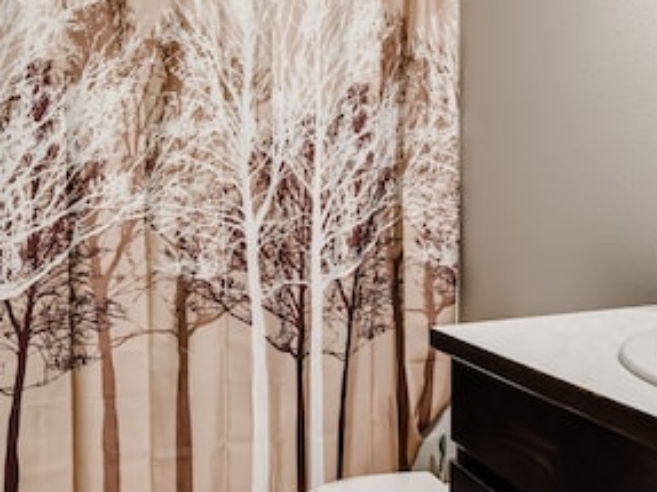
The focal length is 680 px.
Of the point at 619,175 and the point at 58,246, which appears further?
the point at 58,246

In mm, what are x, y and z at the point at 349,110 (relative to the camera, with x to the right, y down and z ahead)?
(65, -385, 1942)

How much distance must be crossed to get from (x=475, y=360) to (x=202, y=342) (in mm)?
1085

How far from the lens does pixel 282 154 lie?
6.24ft

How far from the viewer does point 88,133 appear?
1785 millimetres

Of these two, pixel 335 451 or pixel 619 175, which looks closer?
pixel 619 175

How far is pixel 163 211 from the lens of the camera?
1854mm

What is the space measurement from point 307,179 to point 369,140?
0.21 m

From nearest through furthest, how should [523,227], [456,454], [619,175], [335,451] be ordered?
1. [456,454]
2. [619,175]
3. [523,227]
4. [335,451]

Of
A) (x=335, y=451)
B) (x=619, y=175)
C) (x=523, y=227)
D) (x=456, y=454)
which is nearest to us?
(x=456, y=454)

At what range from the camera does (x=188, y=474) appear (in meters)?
1.95

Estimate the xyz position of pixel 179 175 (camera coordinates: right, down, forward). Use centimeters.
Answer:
(-36, -19, 185)

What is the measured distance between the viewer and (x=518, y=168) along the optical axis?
171cm

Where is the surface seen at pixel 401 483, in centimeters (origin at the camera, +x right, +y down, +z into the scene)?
(19, 57, 169)

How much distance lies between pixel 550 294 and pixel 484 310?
351mm

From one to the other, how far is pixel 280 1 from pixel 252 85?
0.25 metres

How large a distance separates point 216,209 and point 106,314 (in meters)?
0.36

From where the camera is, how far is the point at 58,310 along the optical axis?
181cm

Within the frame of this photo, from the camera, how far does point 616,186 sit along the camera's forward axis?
4.48 feet

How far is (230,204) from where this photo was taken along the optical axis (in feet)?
6.19

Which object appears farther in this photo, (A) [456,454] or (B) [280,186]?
(B) [280,186]

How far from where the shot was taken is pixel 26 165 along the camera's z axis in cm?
176

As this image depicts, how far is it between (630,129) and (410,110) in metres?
0.79
